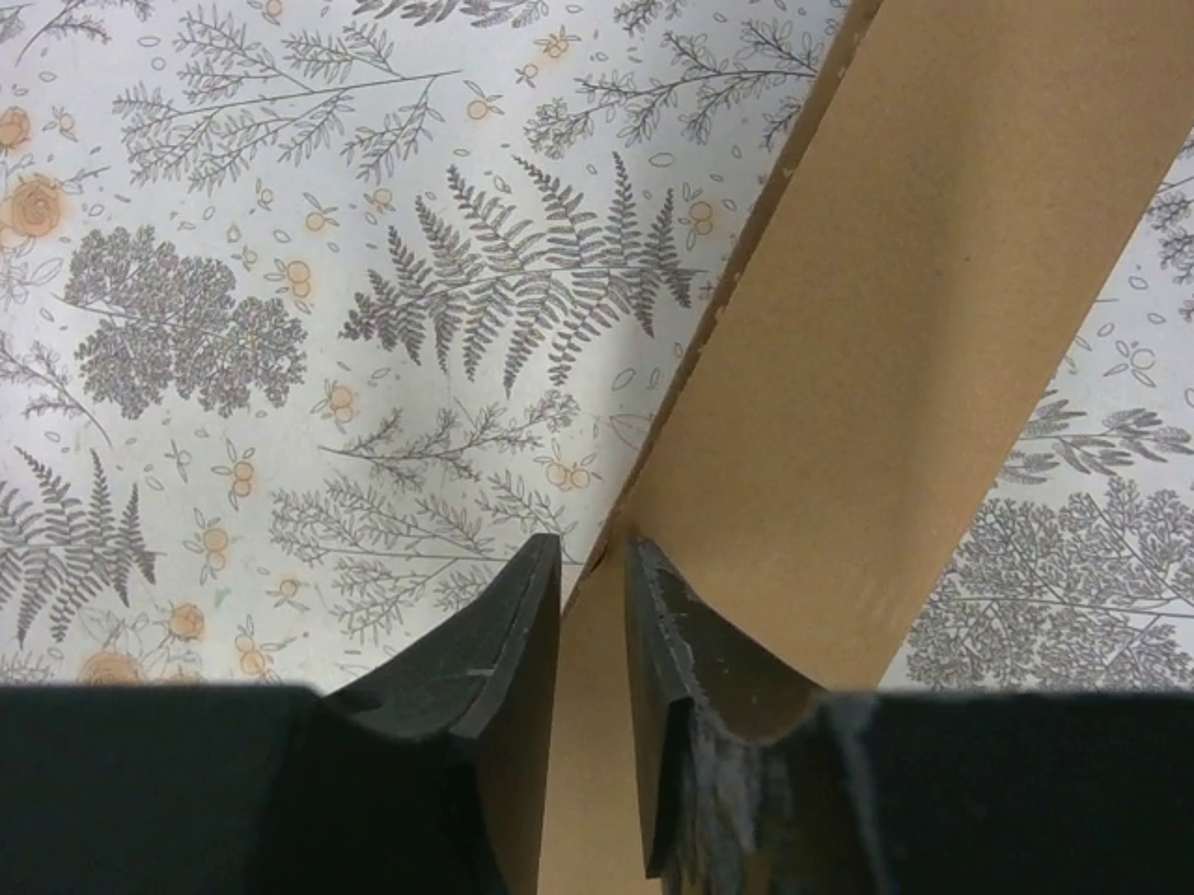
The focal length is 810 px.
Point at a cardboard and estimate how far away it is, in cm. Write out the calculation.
Pixel: (1013, 107)
Opposite edges: (708, 338), (984, 493)
Size in pixels = √((984 - 708)² + (493 - 338)²) = 317 px
Real size ≈ 5.8 cm
Distance from the camera = focal length × real size / size in pixels = 810 × 5.8 / 317 = 14.8 cm
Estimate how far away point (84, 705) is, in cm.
3.3
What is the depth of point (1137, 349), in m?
0.308
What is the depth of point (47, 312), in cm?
38.8
